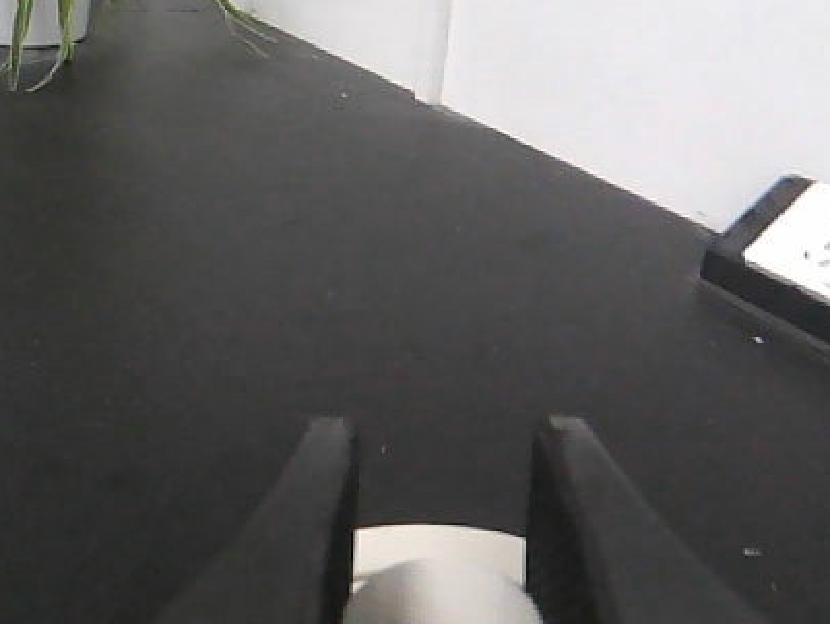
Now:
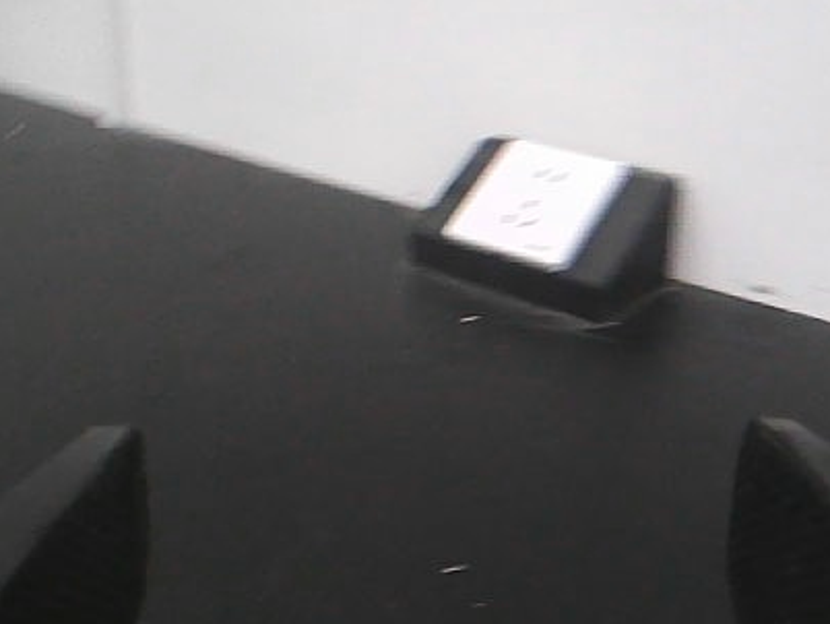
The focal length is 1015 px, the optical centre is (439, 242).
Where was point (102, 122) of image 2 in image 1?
[416, 99]
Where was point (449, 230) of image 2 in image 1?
[747, 256]
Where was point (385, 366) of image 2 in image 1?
[677, 367]
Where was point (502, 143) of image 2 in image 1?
[803, 183]
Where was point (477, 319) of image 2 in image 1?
[763, 342]
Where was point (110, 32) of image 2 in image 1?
[438, 20]
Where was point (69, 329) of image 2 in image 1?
[403, 277]
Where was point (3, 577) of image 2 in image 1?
on the gripper
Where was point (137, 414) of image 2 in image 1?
[465, 361]
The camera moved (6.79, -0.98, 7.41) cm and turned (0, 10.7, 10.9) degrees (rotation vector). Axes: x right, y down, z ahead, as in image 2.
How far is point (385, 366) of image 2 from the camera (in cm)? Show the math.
In image 1: (677, 367)
Lens distortion: small
Without the rotation = (677, 367) rotated by (0, -10.7, -10.9) degrees = (503, 335)
Shift in x = 503 − 385 = 118 px
Pixels from centre = 503 − 439 = 64 px
Depth = (focal length × move right − pixels from centre × move ahead) / shift = (1015 × 6.79 − 64 × 7.41) / 118 = (6891.85 − 474.24) / 118 = 6417.61 / 118 = 54.4 cm
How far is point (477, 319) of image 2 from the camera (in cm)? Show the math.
In image 1: (763, 342)
Lens distortion: small
Without the rotation = (763, 342) rotated by (0, -10.7, -10.9) degrees = (577, 295)
Shift in x = 577 − 477 = 100 px
Pixels from centre = 577 − 439 = 138 px
Depth = (focal length × move right − pixels from centre × move ahead) / shift = (1015 × 6.79 − 138 × 7.41) / 100 = (6891.85 − 1022.58) / 100 = 5869.27 / 100 = 58.7 cm
